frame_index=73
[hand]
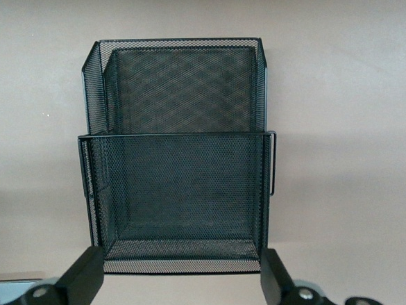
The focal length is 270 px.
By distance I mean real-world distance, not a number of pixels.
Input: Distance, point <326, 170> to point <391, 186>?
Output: Approx. 12.8 cm.
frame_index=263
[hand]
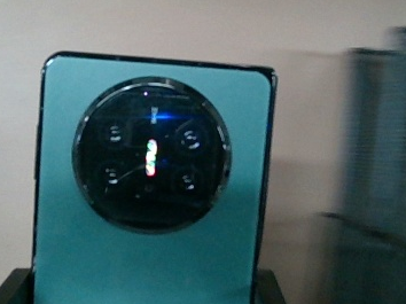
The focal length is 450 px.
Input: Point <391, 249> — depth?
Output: Approx. 28.7 cm.
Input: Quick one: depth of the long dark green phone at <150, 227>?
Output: Approx. 13.4 cm.
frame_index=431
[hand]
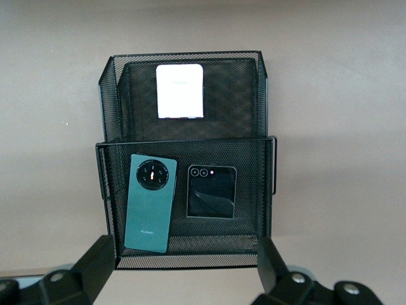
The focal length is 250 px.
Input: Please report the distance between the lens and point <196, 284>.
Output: Approx. 54.9 cm.
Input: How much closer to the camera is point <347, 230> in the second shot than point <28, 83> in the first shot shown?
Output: 14.2 cm.
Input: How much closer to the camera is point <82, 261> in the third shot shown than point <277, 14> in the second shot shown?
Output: 22.8 cm.
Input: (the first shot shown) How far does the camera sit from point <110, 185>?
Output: Approx. 43.9 cm.
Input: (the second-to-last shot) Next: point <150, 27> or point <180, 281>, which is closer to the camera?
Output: Point <180, 281>.
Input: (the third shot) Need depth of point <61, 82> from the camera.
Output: Approx. 47.4 cm.
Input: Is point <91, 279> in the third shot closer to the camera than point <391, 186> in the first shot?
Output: Yes.
